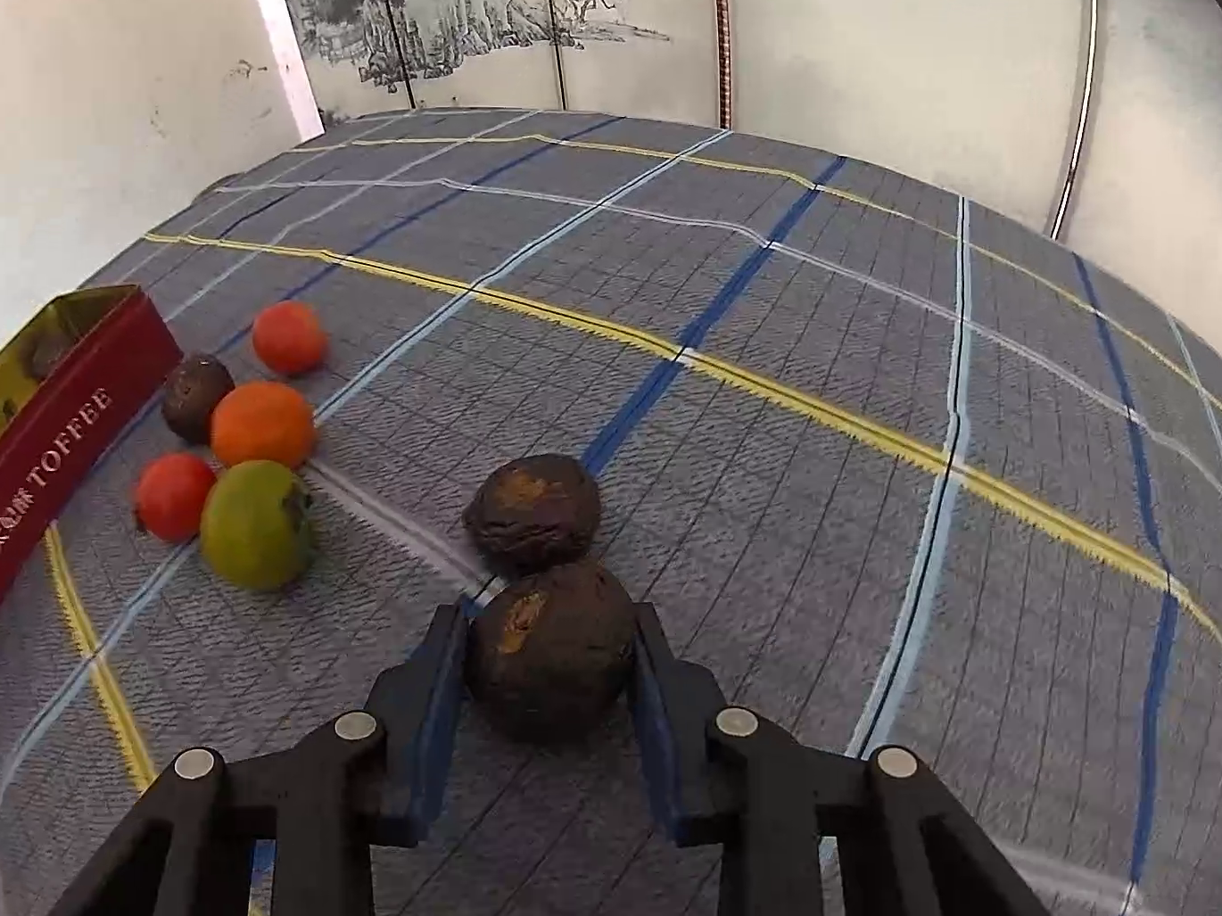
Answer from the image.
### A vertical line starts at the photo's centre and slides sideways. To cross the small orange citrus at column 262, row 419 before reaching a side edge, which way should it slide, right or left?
Left

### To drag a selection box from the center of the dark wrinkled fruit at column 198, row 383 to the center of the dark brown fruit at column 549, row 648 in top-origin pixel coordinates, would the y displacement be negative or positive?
Positive

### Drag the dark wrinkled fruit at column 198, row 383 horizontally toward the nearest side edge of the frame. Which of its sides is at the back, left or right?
Right

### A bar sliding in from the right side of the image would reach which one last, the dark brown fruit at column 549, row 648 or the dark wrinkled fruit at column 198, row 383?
The dark wrinkled fruit

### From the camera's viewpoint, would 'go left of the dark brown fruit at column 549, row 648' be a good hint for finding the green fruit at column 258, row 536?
Yes

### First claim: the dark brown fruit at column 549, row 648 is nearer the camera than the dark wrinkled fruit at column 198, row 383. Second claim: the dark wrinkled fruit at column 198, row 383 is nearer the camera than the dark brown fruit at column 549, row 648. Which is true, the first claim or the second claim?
The first claim

